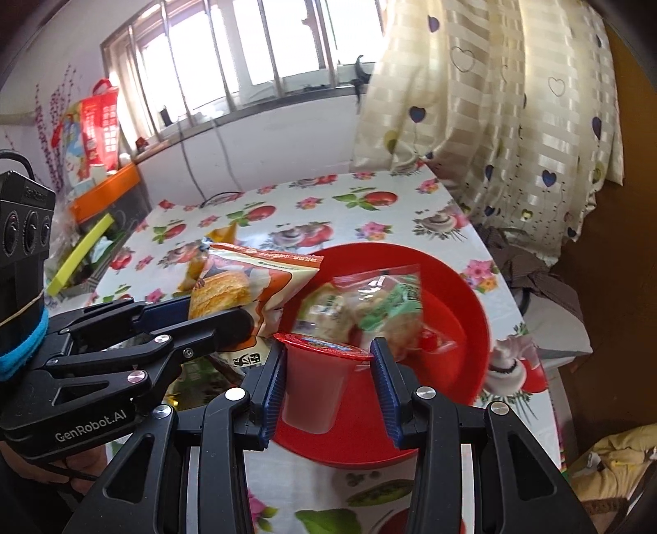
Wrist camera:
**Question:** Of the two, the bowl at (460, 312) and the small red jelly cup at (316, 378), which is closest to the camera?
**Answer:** small red jelly cup

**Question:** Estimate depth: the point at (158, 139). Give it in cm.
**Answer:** 58.0

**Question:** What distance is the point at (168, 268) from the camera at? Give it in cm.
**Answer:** 41.3

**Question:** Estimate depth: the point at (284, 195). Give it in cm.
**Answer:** 54.6

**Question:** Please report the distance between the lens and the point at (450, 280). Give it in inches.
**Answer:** 8.8

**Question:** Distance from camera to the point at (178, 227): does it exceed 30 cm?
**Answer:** Yes

